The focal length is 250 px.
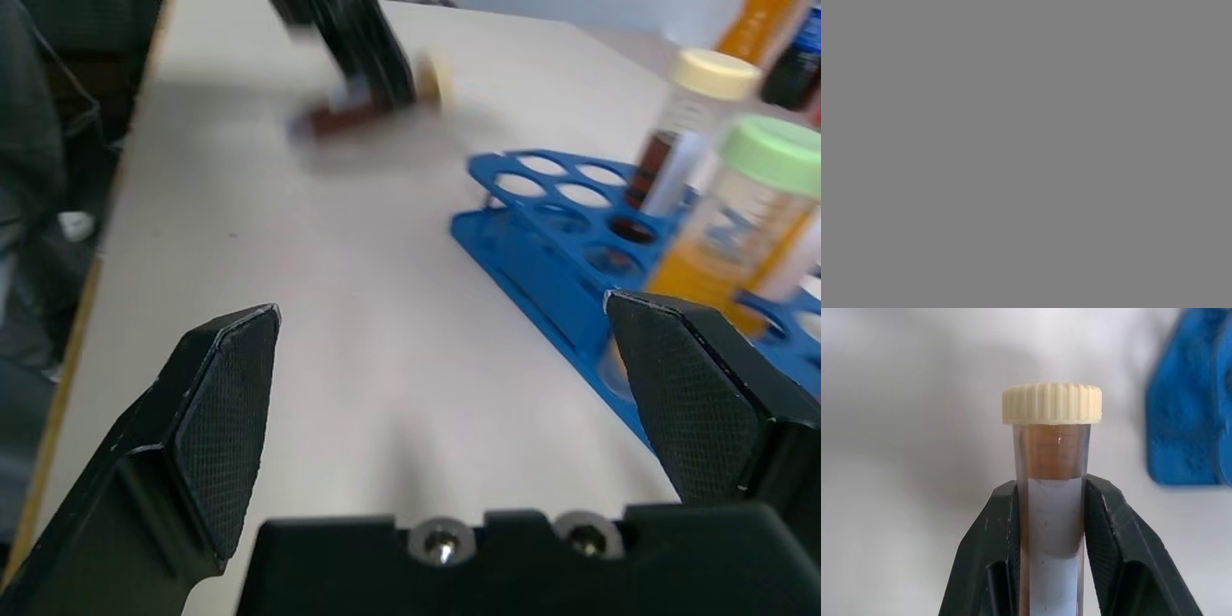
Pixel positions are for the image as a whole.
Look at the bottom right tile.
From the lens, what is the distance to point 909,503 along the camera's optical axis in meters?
0.111

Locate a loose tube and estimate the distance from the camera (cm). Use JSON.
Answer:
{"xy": [1050, 519], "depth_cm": 8.1}

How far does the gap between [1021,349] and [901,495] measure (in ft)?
0.291

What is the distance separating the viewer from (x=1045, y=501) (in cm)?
8.0

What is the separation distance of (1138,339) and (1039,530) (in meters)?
0.131

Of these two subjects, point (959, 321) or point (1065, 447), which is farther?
point (959, 321)

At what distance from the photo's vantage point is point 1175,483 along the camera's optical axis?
0.156 meters

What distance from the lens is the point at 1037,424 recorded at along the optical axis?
75 millimetres

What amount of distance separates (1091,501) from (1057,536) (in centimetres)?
1.5

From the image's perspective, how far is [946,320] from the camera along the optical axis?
115 millimetres

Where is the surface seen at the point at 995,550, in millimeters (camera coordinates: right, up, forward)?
(-8, -21, 62)

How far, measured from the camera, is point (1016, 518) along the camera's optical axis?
0.268 ft

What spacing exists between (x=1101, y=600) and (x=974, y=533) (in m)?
0.041

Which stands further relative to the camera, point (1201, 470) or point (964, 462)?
point (1201, 470)

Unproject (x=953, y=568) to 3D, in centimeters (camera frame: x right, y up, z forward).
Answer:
(-1.7, -2.5, 6.0)

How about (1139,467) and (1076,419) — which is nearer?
(1076,419)

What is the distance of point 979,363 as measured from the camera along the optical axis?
0.389 ft

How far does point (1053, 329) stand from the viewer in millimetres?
130
